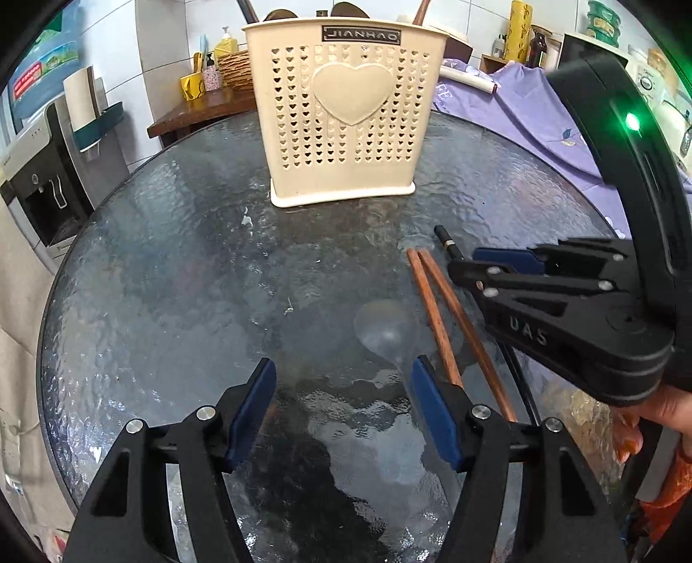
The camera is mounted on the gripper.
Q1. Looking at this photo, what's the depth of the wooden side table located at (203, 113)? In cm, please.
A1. 53

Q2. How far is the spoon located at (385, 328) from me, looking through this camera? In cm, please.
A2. 15

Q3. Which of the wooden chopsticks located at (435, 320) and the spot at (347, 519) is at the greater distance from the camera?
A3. wooden chopsticks located at (435, 320)

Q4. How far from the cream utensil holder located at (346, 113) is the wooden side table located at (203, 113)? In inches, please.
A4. 25

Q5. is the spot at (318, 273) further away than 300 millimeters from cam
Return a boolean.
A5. false

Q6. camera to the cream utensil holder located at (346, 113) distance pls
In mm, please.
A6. 159

